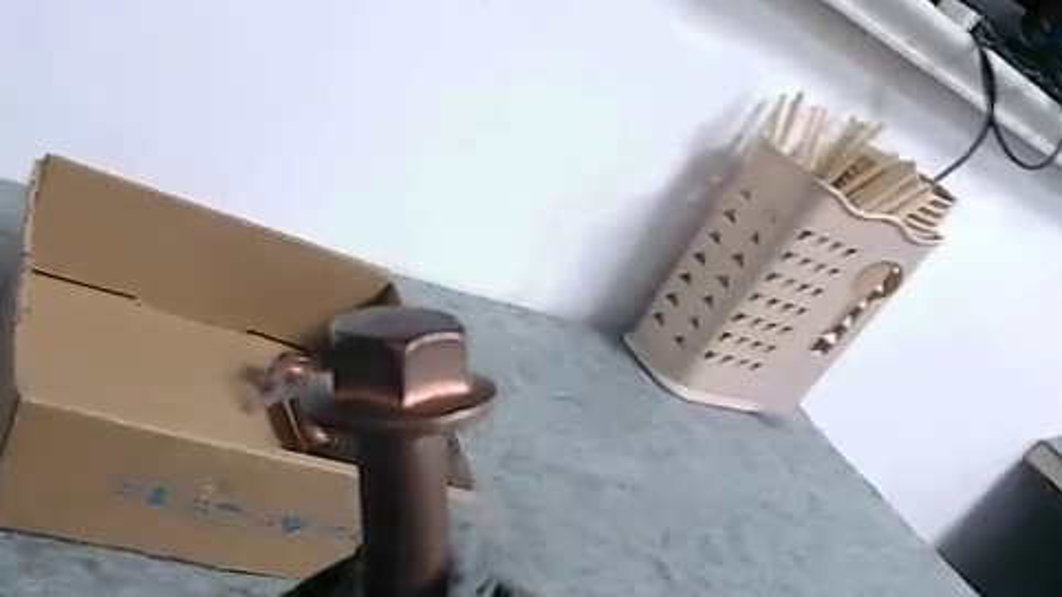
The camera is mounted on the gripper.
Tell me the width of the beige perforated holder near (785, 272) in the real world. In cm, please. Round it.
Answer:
12 centimetres
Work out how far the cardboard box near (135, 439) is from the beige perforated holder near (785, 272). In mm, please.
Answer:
399 millimetres
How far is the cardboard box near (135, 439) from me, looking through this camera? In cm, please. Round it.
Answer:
28 centimetres
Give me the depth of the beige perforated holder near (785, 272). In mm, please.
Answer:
550 millimetres
